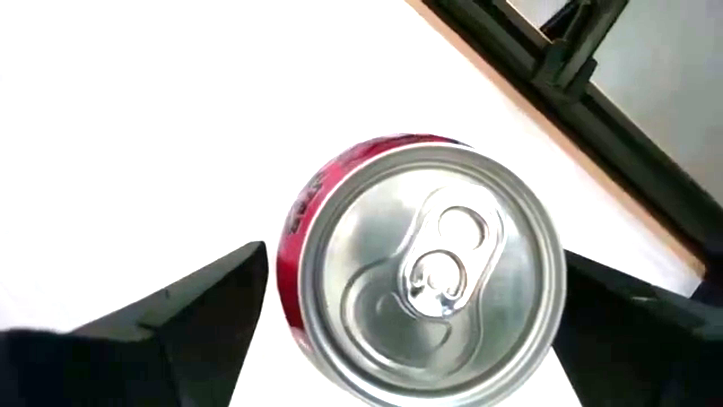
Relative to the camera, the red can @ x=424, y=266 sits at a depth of 7.5 centimetres.
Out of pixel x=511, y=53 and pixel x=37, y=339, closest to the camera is pixel x=37, y=339.
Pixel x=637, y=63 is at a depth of 21.5 centimetres.
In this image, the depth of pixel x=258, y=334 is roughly 19.0 centimetres.
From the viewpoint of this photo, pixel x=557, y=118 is 21.1 centimetres away.
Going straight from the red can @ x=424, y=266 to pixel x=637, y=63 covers 22.5 centimetres.
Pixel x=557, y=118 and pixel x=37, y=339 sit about 23.4 centimetres from each other.
